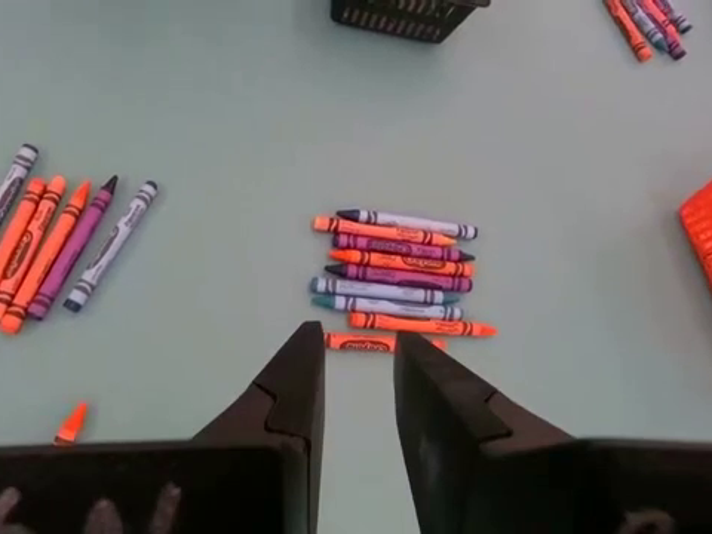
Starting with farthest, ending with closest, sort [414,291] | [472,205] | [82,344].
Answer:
[472,205] → [414,291] → [82,344]

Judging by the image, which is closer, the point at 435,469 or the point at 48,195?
the point at 435,469

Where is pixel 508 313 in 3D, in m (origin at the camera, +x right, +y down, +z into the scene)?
(0.094, 0.029, 0.309)

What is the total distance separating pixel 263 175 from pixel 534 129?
0.21 m

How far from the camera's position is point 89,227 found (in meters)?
0.26

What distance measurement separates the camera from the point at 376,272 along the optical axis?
0.943 feet

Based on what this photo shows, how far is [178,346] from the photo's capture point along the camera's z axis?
0.25 metres

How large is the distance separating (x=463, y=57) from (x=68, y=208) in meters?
0.30

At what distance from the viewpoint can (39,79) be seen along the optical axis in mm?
282

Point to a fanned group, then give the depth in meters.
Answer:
(46,239), 0.252 meters

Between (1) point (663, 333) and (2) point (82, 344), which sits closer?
(2) point (82, 344)

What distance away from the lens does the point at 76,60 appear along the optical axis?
29.2 centimetres

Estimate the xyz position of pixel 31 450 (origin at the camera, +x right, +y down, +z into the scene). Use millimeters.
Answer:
(-25, 14, 35)

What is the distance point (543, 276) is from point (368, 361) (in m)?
0.14

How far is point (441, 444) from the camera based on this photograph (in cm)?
7.7

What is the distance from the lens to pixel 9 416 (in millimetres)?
220

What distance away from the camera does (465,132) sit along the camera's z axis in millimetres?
352

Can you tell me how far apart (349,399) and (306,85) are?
21.1 centimetres
